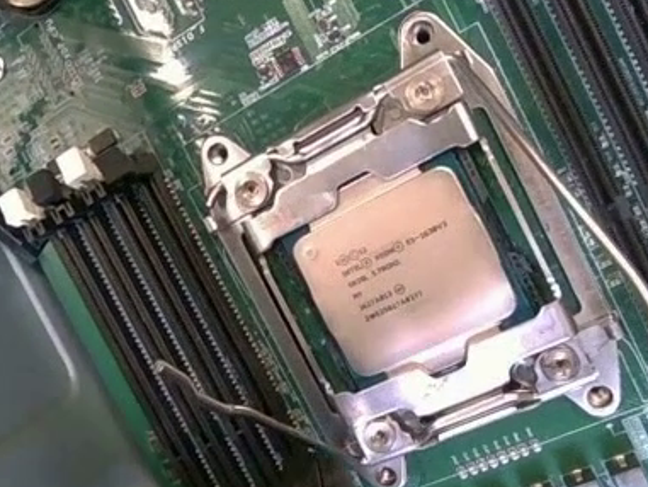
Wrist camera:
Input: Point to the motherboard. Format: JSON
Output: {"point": [570, 481]}
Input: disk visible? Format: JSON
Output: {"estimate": false}
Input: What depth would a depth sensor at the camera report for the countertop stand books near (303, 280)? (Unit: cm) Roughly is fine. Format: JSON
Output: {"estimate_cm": null}
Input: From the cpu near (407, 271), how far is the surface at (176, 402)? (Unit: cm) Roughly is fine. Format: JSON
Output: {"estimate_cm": 7}
